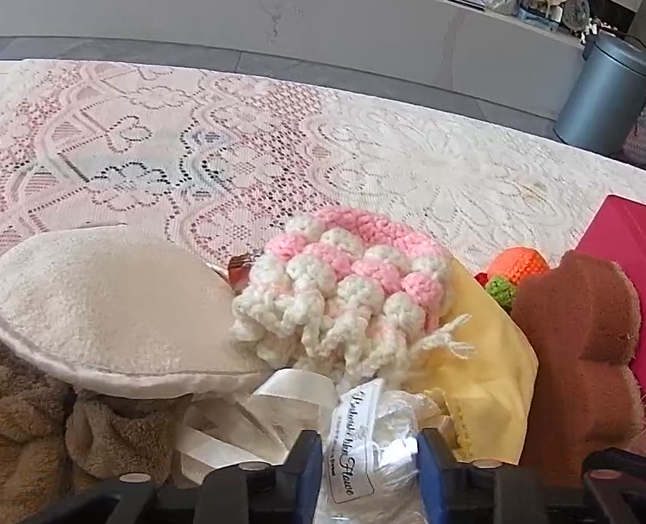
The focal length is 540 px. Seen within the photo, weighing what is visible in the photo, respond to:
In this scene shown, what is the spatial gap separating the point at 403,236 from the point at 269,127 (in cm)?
24.8

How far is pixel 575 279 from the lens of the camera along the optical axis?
0.777 ft

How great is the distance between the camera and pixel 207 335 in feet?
0.698

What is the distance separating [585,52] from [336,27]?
2.634ft

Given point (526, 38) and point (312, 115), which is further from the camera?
point (526, 38)

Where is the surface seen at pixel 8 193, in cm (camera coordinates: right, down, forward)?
(-23.0, -5.4, 35.0)

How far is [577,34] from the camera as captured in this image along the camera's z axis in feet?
5.403

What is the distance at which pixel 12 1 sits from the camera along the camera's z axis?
1.372 m

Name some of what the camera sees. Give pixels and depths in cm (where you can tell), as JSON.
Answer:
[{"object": "bench", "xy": [140, 156], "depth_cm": 40.8}, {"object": "clear plastic bag", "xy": [373, 469]}]

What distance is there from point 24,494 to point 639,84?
5.841 feet

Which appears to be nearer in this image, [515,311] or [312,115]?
[515,311]

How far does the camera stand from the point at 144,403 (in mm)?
199

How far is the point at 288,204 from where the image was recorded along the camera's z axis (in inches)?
15.76

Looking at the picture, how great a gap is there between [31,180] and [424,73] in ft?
4.903

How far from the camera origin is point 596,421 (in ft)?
0.677

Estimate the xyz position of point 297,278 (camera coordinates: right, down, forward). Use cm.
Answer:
(-1.0, 0.7, 22.4)

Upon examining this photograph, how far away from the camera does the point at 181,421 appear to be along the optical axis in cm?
20.2

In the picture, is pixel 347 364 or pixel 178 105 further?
pixel 178 105
